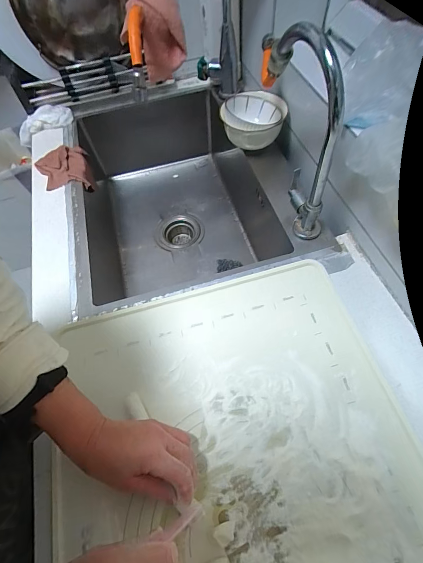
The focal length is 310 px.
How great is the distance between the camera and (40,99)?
2.430ft

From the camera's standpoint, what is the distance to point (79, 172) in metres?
0.664

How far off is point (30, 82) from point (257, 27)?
20.88 inches

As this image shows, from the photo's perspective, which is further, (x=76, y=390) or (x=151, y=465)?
(x=76, y=390)

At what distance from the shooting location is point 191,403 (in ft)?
1.374

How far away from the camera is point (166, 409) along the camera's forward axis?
416 mm

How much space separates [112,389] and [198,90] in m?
0.776

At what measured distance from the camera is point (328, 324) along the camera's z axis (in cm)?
46.1

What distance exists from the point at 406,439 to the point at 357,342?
0.129 m

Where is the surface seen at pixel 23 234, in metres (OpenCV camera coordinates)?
(-0.732, -0.182, 1.201)

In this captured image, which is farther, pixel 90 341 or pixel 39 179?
pixel 39 179

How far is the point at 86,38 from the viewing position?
67.7 centimetres

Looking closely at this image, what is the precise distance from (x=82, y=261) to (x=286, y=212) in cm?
40.4

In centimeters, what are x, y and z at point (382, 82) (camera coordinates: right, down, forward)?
(22.7, -26.4, 40.8)

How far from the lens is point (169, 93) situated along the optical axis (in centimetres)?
81.0

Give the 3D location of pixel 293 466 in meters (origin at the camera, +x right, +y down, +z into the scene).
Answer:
(0.099, 0.225, 0.374)

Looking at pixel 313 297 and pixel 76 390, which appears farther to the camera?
pixel 313 297

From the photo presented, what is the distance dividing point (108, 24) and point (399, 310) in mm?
812

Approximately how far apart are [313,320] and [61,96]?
2.563 feet

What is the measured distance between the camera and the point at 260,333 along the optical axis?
18.33 inches

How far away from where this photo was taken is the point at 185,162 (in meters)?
0.939

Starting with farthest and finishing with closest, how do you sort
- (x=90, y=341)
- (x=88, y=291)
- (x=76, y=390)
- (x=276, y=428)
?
(x=88, y=291)
(x=90, y=341)
(x=276, y=428)
(x=76, y=390)

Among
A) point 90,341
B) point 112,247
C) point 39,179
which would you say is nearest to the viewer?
point 90,341
